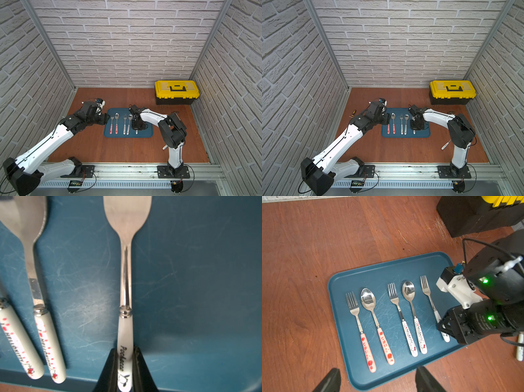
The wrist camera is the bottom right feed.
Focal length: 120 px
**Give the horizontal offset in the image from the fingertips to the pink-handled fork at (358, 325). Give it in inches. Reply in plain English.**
The lateral move that lines the hand up with the pink-handled fork at (358, 325) is 2.0 in to the left.

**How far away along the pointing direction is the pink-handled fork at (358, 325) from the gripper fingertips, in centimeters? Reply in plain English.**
Along where the gripper points, the separation between its tips and the pink-handled fork at (358, 325) is 17.9 cm.

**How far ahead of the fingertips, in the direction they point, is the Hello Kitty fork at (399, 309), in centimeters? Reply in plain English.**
Along the tool axis, the Hello Kitty fork at (399, 309) sits beyond the tool tip by 21.8 cm.

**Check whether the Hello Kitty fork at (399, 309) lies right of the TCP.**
yes

